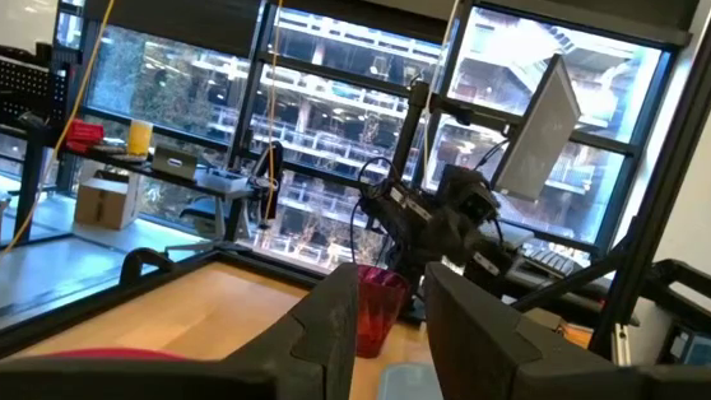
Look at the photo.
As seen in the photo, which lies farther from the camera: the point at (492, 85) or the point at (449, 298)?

point at (492, 85)

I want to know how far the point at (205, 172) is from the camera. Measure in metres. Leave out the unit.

2.06

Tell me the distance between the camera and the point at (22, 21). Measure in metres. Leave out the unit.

2.77

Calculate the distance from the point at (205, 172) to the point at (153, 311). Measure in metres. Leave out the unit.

1.61

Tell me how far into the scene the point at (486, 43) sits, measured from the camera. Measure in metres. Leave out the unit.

2.89

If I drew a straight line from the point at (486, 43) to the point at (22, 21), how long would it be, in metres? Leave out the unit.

3.16

